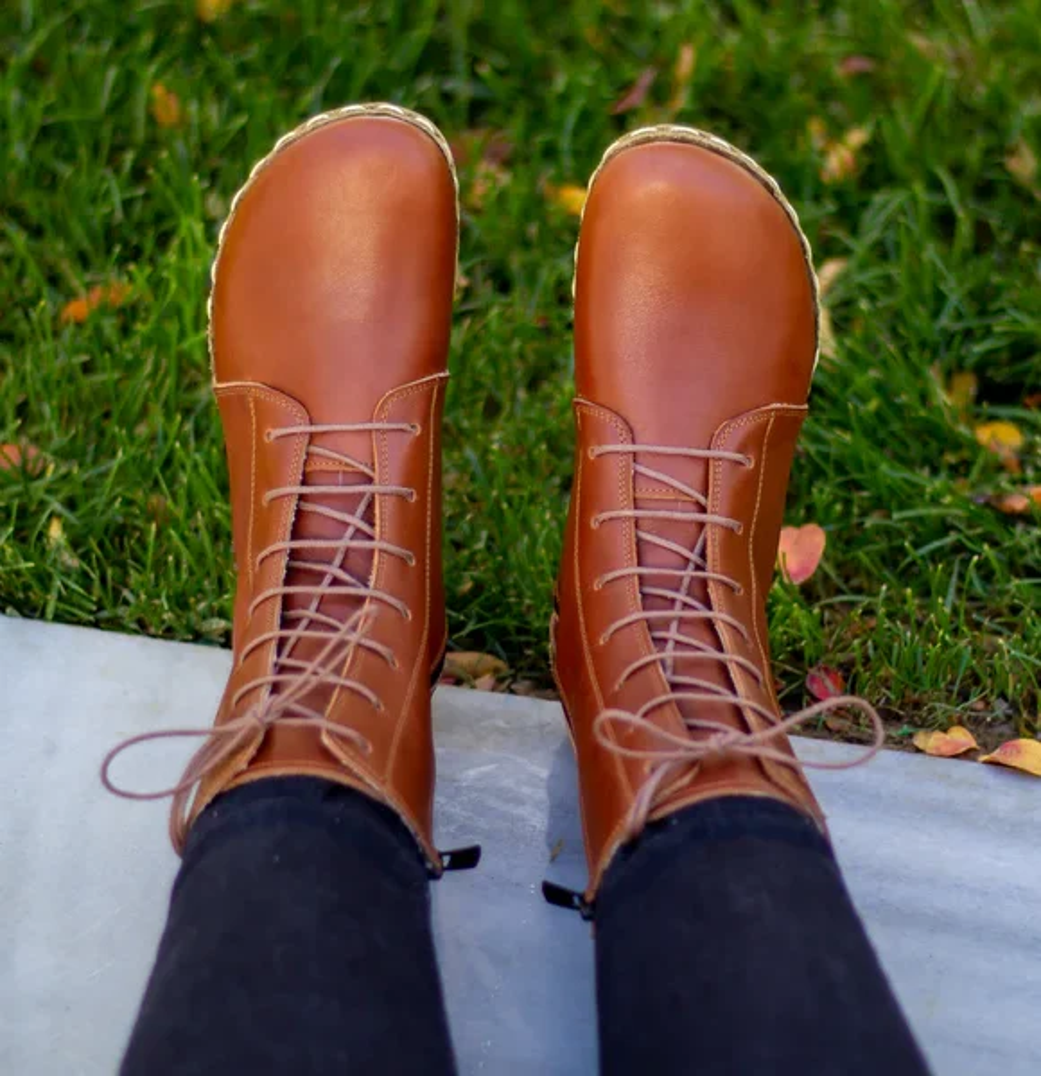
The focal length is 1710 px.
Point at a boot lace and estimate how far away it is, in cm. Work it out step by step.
Position in the image: (298, 626)
Endpoints: (180, 849), (406, 425)
Size in pixels = √((406 - 180)² + (849 - 425)²) = 480 px
Actual size ≈ 17.9 cm
Distance from the camera = focal length · actual size / size in pixels = 1710 · 17.9 / 480 = 63.8 cm
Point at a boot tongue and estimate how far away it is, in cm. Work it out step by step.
Position in the image: (327, 555)
Endpoints: (306, 705), (345, 433)
Size in pixels = √((345 - 306)² + (705 - 433)²) = 275 px
Actual size ≈ 11.0 cm
Distance from the camera = focal length · actual size / size in pixels = 1710 · 11.0 / 275 = 68.4 cm
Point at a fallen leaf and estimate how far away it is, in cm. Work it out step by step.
Position in the image: (682, 78)
Endpoints: (673, 115), (690, 43)
Size in pixels = √((690 - 673)² + (115 - 43)²) = 74 px
Actual size ≈ 3.8 cm
Distance from the camera = focal length · actual size / size in pixels = 1710 · 3.8 / 74 = 87.8 cm
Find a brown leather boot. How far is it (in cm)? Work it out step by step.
Position in the image: (682, 483)
Endpoints: (586, 908), (693, 133)
Size in pixels = √((693 - 586)² + (908 - 133)²) = 782 px
Actual size ≈ 32.0 cm
Distance from the camera = focal length · actual size / size in pixels = 1710 · 32.0 / 782 = 70.0 cm
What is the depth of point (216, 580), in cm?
75.7
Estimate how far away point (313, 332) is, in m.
0.712
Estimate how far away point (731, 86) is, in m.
0.886
